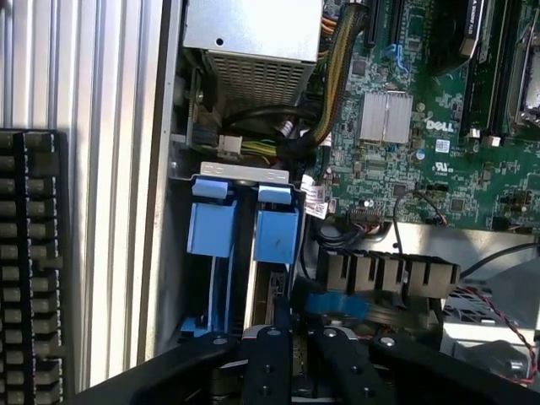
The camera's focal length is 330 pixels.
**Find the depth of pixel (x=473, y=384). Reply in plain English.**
The distance from the camera to pixel (x=473, y=384) is 77 mm.

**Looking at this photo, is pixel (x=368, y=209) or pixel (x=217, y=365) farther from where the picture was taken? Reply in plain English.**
Ranking pixel (x=368, y=209) and pixel (x=217, y=365) by depth, the farther comes out as pixel (x=368, y=209).

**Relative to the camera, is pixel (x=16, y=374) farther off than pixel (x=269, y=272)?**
yes

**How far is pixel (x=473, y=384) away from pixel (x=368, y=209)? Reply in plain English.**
The distance separating pixel (x=473, y=384) and pixel (x=368, y=209) is roughly 242 mm.

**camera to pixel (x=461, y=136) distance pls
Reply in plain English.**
Along the camera's viewing axis, pixel (x=461, y=136) is 308 mm out.

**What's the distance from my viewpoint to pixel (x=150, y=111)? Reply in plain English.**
Measured from the camera, pixel (x=150, y=111) is 319 mm away.

